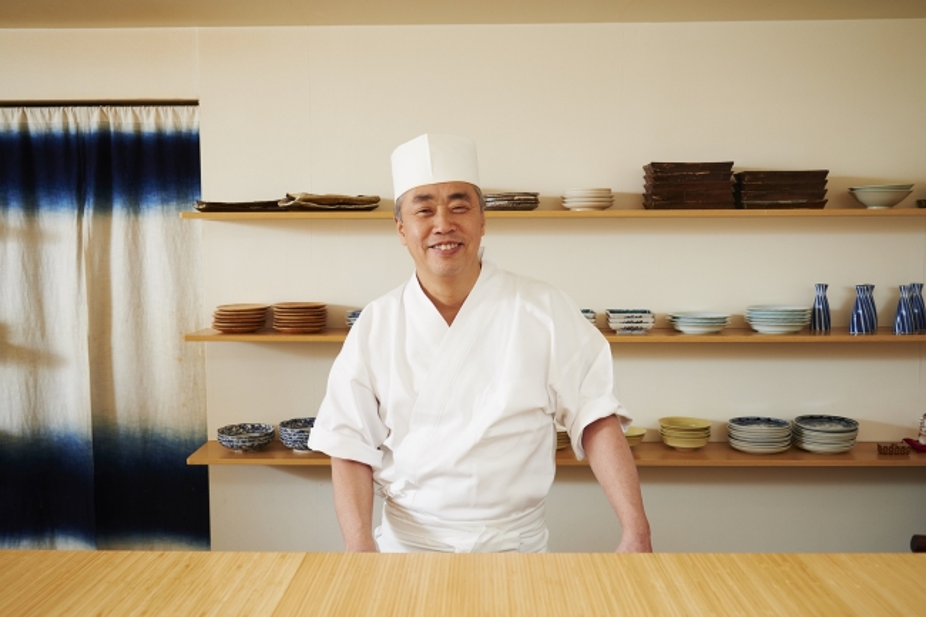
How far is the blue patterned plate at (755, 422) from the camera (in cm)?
324.4
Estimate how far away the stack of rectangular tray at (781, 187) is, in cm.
309.2
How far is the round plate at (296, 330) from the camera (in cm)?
317.0
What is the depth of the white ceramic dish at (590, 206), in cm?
309.8
